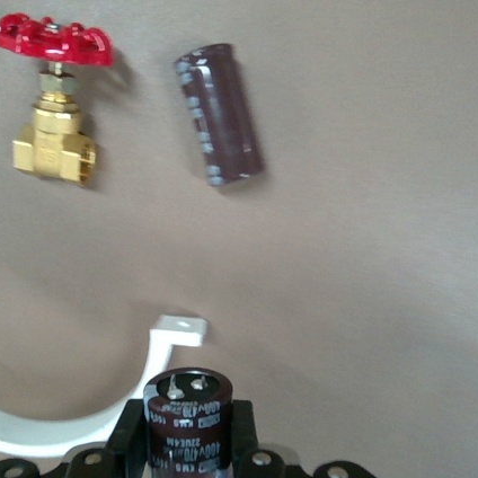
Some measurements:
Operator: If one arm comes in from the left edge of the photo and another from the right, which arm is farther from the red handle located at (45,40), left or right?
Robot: right
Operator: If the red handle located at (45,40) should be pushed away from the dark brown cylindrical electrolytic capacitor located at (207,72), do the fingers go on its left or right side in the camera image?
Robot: right
